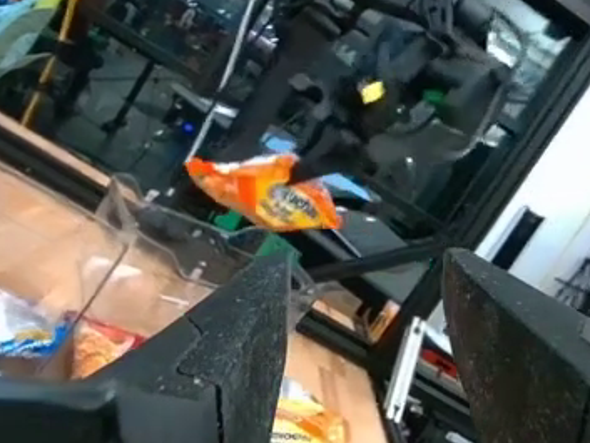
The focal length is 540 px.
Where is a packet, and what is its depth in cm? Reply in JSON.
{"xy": [284, 208], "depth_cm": 56.2}
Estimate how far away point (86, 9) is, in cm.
335.2
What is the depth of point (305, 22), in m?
0.729
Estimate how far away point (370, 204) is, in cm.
155.0
